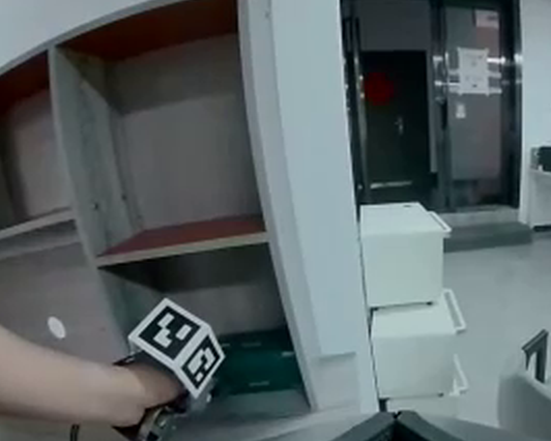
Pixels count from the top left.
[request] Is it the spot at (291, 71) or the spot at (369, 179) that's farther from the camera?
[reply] The spot at (369, 179).
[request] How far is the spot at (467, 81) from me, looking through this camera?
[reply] About 263.1 cm.
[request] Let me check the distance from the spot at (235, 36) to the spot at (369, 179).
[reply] About 286.2 cm.
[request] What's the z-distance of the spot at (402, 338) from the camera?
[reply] About 82.9 cm.
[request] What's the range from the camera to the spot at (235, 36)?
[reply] About 45.4 cm.
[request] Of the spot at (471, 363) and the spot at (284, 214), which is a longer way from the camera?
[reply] The spot at (471, 363).
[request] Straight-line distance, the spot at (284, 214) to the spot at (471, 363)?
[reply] About 143.1 cm.
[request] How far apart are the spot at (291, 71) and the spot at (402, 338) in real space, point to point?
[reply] About 76.2 cm.
